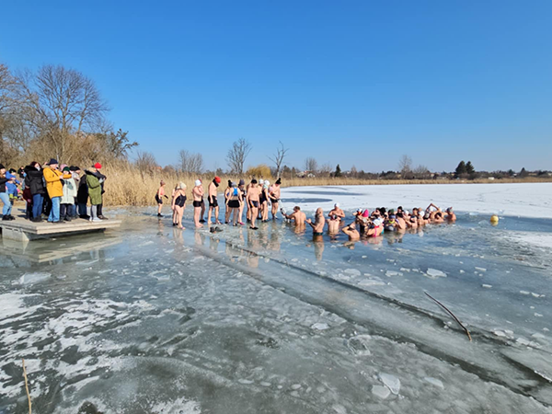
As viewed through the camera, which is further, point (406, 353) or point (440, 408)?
point (406, 353)

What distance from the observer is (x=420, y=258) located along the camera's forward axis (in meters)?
6.75

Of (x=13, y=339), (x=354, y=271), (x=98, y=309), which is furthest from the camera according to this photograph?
(x=354, y=271)

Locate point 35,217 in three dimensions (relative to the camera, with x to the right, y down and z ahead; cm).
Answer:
(-598, 27, 773)

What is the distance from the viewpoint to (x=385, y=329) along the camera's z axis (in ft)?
11.4

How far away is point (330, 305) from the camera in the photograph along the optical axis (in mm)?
4032

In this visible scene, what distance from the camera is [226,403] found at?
7.23 feet

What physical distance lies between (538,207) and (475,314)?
1844 centimetres

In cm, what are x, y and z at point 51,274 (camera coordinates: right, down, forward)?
(-342, 103, 475)

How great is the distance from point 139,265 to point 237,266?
1.69 metres

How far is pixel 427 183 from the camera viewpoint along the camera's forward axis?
54.0 meters

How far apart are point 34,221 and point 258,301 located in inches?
266

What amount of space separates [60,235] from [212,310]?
6192 mm

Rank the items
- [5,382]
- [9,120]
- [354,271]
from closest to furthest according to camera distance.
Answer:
[5,382]
[354,271]
[9,120]

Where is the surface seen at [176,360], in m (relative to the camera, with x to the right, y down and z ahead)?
(-0.83, 1.27, 2.68)

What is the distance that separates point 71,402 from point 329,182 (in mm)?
44591

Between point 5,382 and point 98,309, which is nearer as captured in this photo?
point 5,382

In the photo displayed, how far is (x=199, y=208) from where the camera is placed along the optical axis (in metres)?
9.65

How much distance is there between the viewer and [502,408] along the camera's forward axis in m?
2.38

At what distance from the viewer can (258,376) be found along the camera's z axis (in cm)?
253

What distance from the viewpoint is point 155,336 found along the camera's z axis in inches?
120

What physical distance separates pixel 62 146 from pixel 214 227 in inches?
784

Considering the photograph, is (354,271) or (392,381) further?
(354,271)
